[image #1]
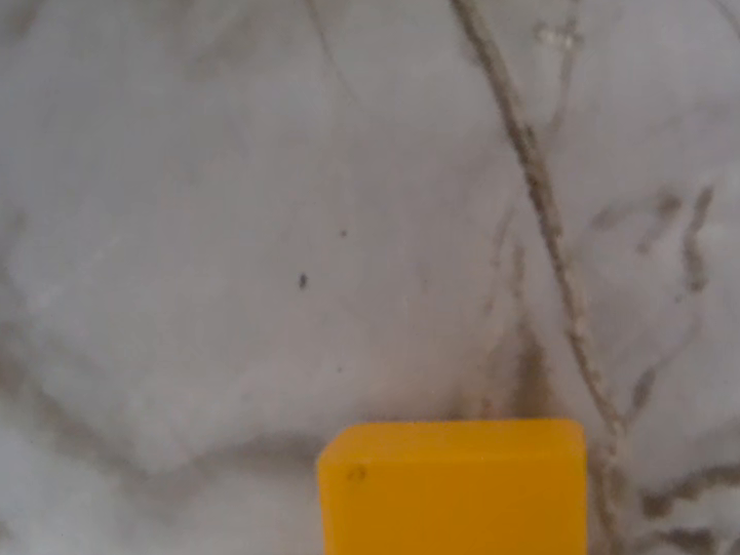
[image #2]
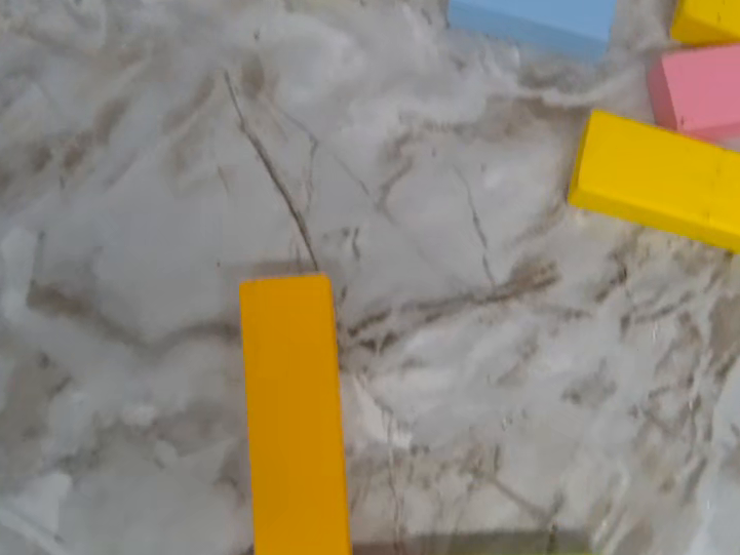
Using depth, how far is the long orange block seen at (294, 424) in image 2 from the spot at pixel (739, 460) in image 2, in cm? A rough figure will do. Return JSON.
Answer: {"answer_cm": 16}
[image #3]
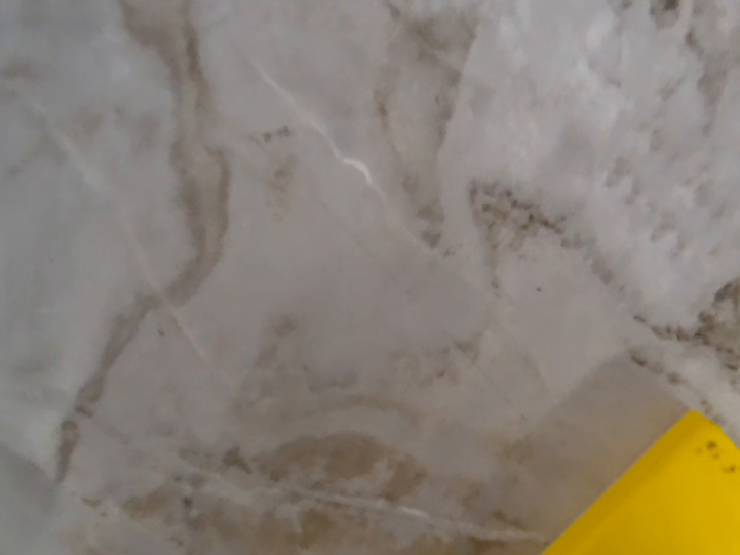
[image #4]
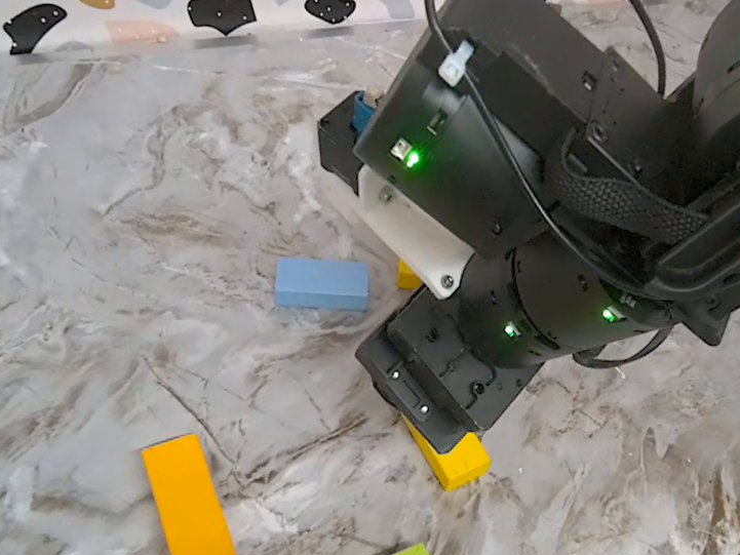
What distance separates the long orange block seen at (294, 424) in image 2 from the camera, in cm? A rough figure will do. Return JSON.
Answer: {"answer_cm": 23}
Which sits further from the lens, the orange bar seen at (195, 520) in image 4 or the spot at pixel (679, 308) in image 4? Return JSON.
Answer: {"answer": "orange bar seen at (195, 520) in image 4"}
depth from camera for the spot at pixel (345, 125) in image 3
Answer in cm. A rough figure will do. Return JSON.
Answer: {"answer_cm": 11}
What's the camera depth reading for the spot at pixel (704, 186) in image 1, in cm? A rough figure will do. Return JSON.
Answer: {"answer_cm": 8}
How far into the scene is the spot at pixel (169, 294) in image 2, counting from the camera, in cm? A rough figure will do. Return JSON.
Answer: {"answer_cm": 26}
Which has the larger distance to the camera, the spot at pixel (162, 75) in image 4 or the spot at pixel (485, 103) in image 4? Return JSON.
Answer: {"answer": "spot at pixel (162, 75) in image 4"}
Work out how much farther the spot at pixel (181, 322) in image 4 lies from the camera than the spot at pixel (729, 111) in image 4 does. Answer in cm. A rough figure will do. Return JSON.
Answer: {"answer_cm": 27}
